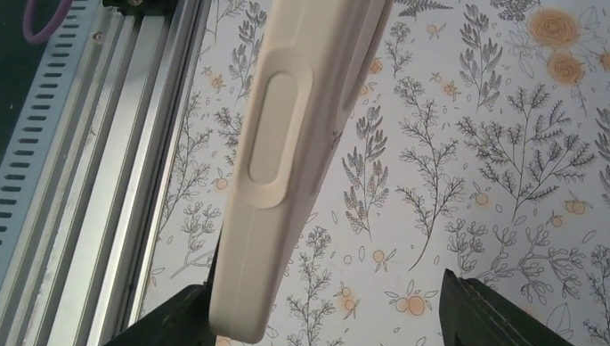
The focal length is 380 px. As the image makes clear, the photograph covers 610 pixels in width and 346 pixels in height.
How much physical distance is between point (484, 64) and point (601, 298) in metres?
0.197

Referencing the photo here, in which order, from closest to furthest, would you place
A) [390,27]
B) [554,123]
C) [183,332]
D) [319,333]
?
[183,332] < [319,333] < [554,123] < [390,27]

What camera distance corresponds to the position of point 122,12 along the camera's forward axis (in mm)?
376

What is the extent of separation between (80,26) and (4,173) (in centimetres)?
15.4

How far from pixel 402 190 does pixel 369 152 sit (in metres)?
0.041

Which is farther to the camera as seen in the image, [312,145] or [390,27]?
[390,27]

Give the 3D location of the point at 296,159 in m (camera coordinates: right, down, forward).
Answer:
(-0.001, -0.002, 0.064)

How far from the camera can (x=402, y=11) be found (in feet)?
1.130

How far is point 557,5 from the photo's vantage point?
325mm

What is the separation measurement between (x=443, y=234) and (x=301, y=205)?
0.230 metres

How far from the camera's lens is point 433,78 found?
1.046ft

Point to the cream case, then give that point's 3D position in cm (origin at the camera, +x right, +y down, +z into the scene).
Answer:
[305, 120], at (0.0, -0.8, 6.1)

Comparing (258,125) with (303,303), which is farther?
(303,303)

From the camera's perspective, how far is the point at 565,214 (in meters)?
0.269

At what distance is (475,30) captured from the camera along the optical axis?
32.8 cm

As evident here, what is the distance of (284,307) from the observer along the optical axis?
277 mm

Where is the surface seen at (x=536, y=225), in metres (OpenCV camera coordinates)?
(0.170, 0.038, 0.270)

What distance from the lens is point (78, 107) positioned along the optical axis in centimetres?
35.1
